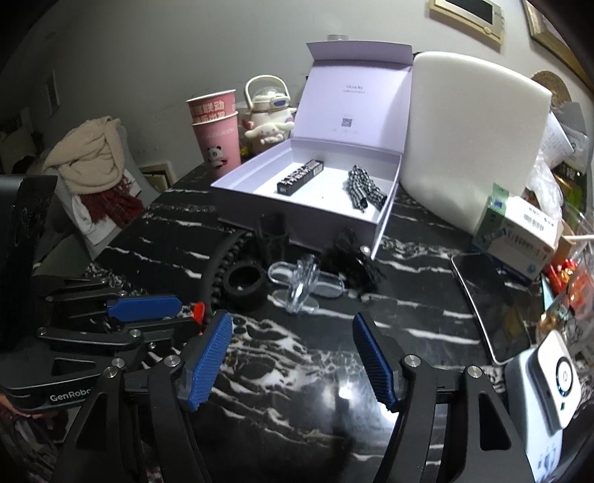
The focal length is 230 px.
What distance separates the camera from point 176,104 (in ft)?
2.257

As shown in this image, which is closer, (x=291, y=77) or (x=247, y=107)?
(x=247, y=107)

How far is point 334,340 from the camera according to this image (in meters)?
0.185

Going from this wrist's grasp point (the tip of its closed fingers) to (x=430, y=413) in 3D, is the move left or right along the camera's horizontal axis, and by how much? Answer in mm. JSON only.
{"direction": "right", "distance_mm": 41}

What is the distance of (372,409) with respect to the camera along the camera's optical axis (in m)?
0.137

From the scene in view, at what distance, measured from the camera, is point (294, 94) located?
0.574m

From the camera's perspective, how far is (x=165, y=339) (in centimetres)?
11.5

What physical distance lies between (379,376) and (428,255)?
220 millimetres

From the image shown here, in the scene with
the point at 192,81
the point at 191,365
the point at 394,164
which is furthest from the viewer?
the point at 192,81

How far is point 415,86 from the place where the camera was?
0.287 metres

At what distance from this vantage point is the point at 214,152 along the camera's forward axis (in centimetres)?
35.3

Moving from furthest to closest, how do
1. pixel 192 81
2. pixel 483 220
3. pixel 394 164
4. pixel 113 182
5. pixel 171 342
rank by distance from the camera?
pixel 113 182 → pixel 192 81 → pixel 394 164 → pixel 483 220 → pixel 171 342

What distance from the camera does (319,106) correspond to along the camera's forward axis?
39.0 cm

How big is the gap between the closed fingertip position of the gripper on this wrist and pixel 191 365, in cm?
6.8

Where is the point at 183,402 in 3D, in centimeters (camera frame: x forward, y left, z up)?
(5.8, 3.7, -5.0)

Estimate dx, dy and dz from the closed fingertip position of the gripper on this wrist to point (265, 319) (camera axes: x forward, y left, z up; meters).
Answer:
(0.077, 0.027, -0.025)

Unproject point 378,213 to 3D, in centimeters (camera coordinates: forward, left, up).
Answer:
(30.5, -12.2, 5.6)

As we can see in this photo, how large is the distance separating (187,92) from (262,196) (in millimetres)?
763

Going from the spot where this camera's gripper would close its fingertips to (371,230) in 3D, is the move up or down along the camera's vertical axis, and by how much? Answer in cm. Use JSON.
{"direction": "up", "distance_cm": 5.9}

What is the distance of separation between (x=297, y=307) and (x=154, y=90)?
104.6 centimetres

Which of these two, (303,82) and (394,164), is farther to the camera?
(303,82)

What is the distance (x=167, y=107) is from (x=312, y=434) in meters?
1.075

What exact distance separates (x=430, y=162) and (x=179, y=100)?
2.922ft

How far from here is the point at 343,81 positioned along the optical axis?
364 millimetres

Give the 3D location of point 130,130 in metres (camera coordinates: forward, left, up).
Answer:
(0.825, 0.831, 0.628)

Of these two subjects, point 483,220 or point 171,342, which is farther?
point 483,220

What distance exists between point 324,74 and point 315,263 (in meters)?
0.429
